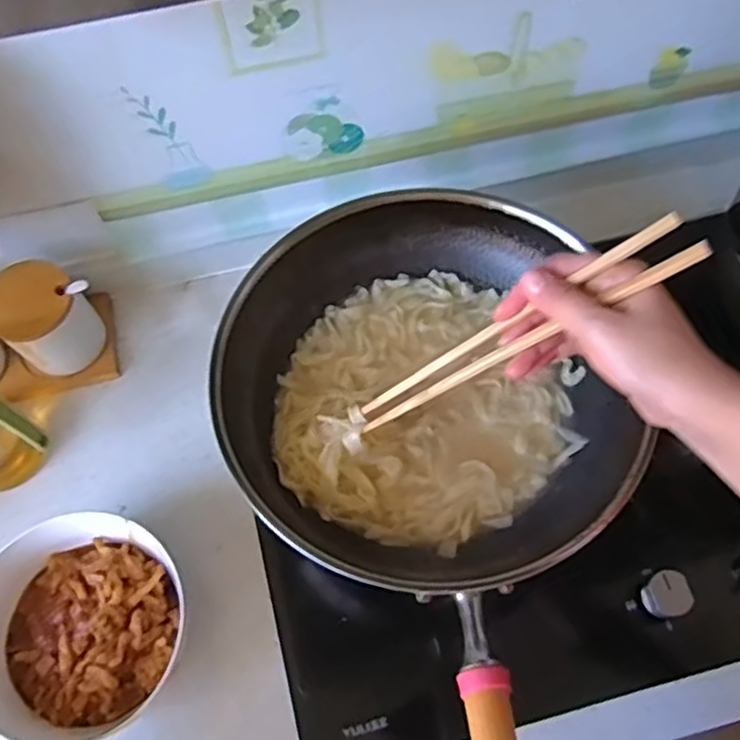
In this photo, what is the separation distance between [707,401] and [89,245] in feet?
1.945

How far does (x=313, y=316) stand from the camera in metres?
0.631

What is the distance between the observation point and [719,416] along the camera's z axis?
356mm

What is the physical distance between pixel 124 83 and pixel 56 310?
204 mm

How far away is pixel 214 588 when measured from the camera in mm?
602

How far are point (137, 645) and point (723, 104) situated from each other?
2.506ft

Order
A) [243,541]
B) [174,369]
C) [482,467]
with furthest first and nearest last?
[174,369], [243,541], [482,467]

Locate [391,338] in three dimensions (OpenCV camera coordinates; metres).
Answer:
(0.019, -0.026, 0.620)

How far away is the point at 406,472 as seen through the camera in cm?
56.2

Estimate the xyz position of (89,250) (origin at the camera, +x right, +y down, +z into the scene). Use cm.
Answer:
(-27.9, -11.7, 72.0)

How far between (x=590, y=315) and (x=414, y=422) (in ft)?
0.739

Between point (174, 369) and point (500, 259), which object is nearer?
point (500, 259)

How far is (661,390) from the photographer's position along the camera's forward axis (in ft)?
1.202

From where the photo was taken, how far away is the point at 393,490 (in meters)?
0.552

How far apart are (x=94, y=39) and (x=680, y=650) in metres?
0.839

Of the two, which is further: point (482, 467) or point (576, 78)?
point (576, 78)

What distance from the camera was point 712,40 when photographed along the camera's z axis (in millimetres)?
682

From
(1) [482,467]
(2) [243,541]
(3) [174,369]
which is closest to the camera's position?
(1) [482,467]

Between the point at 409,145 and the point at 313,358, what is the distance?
23.9 centimetres

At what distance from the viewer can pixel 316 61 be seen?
59.1 cm

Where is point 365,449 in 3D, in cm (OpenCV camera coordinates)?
(-0.3, 6.2, 53.6)

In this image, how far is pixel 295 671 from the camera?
1.918 ft

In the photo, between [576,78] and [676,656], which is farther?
[676,656]
